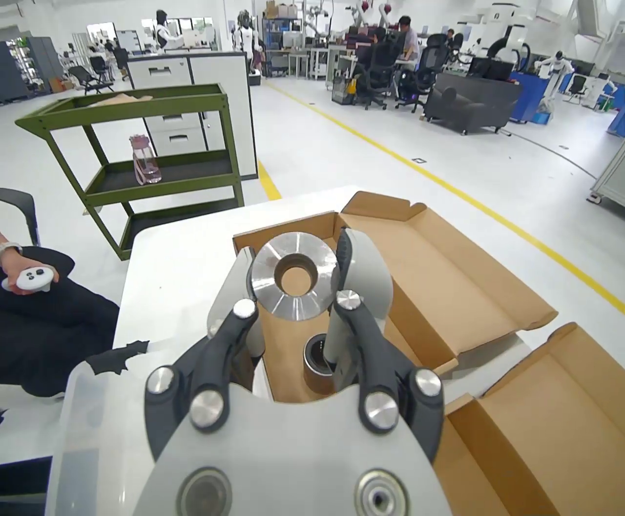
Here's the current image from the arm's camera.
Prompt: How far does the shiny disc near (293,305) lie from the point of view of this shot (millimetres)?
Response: Around 99 mm.

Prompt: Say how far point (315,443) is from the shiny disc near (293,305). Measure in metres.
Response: ~0.052 m

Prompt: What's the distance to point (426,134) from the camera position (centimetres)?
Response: It's 264.9 cm away.

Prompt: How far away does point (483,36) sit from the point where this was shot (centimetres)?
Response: 231.0 cm or so.

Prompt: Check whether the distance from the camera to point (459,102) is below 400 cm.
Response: yes

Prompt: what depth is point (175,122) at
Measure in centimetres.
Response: 155.0 cm.

